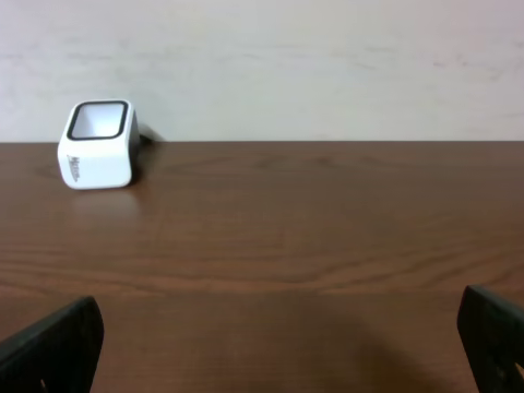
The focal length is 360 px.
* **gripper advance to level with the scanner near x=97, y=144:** 14.2 inches.
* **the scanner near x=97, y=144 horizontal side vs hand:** Left.
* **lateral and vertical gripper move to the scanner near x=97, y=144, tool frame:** Left: 8.9 inches / down: 2.2 inches.
